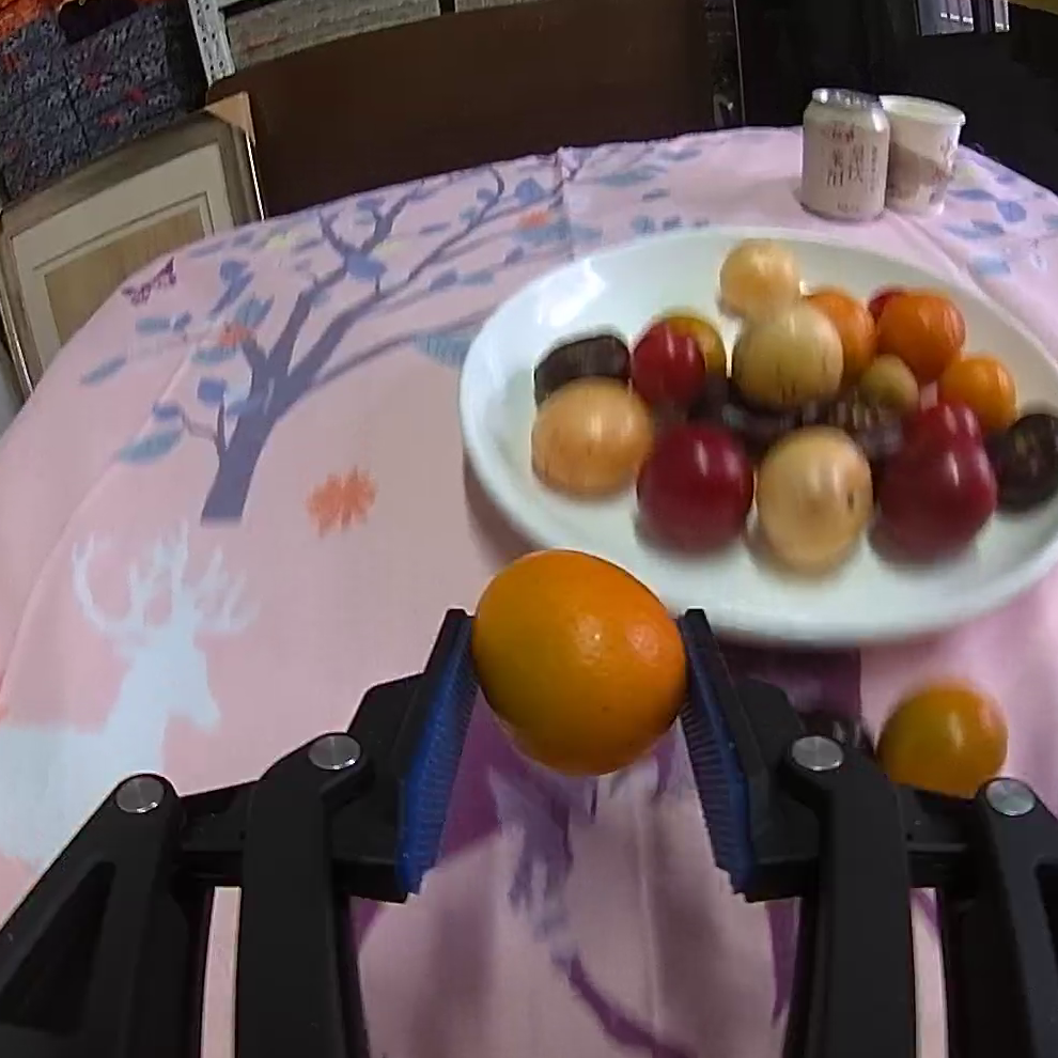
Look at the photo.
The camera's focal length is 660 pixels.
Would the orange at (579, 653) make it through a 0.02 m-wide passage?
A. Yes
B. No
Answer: B. No
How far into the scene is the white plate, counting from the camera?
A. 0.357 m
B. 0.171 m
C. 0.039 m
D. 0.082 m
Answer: B. 0.171 m
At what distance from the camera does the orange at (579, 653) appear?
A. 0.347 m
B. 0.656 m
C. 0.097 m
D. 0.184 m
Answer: C. 0.097 m
